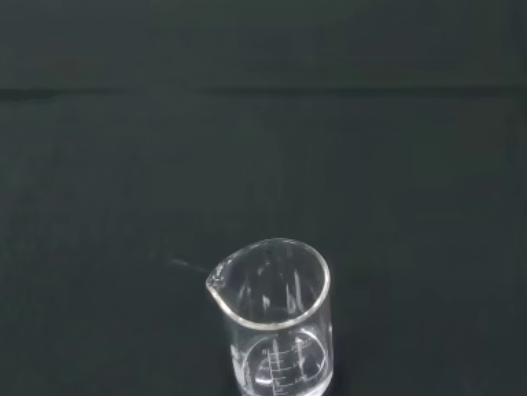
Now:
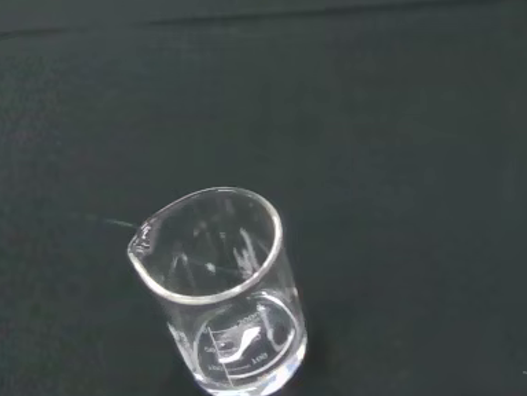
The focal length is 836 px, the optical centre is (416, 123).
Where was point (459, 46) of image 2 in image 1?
[464, 129]
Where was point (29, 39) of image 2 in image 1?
[95, 95]
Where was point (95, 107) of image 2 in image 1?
[154, 160]
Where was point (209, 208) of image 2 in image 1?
[273, 253]
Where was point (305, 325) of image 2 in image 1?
[333, 357]
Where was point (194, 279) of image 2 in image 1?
[253, 309]
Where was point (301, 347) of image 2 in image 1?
[330, 373]
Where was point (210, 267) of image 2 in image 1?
[266, 301]
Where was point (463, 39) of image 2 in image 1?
[468, 123]
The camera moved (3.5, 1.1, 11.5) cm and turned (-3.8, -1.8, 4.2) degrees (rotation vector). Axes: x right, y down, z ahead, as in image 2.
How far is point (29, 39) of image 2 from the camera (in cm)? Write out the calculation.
In image 1: (95, 95)
Lens distortion: small
Without the rotation = (95, 95) rotated by (3.8, 1.8, -4.2) degrees = (121, 62)
Shift in x = 121 - 29 = 92 px
Pixels from centre = 121 - 416 = -295 px
Depth = (focal length * move right - pixels from centre * move ahead) / shift = (836 * 3.5 - (-295) * 11.5) / 92 = (2926 - (-3392.5)) / 92 = 6318.5 / 92 = 68.7 cm
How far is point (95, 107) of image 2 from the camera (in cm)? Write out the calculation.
In image 1: (154, 160)
Lens distortion: small
Without the rotation = (154, 160) rotated by (3.8, 1.8, -4.2) degrees = (184, 122)
Shift in x = 184 - 95 = 89 px
Pixels from centre = 184 - 416 = -232 px
Depth = (focal length * move right - pixels from centre * move ahead) / shift = (836 * 3.5 - (-232) * 11.5) / 89 = (2926 - (-2668)) / 89 = 5594 / 89 = 62.9 cm
